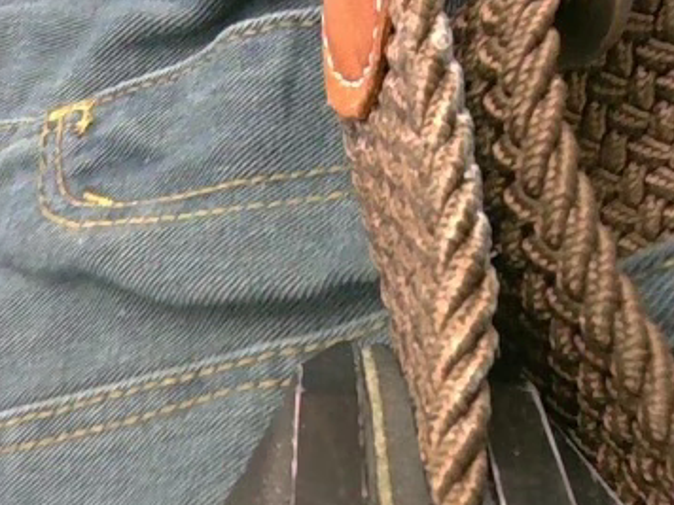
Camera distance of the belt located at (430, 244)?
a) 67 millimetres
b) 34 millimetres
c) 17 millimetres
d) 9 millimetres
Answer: a)
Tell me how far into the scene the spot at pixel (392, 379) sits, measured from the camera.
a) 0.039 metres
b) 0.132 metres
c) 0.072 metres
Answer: c)
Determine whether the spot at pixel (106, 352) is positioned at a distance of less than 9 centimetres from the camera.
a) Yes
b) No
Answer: b)
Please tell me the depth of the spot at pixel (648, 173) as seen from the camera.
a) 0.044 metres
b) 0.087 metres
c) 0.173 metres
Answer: b)
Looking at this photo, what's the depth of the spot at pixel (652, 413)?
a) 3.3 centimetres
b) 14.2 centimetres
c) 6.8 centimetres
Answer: c)
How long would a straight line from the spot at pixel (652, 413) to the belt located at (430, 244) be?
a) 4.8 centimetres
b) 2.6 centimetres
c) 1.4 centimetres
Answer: b)
